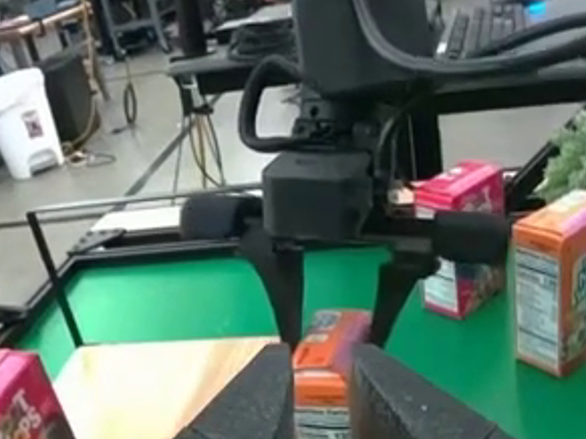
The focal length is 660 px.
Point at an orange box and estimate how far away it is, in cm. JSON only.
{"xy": [566, 238], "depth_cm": 44.4}
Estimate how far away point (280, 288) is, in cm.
39.1
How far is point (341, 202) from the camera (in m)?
0.31
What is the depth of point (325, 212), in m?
0.32
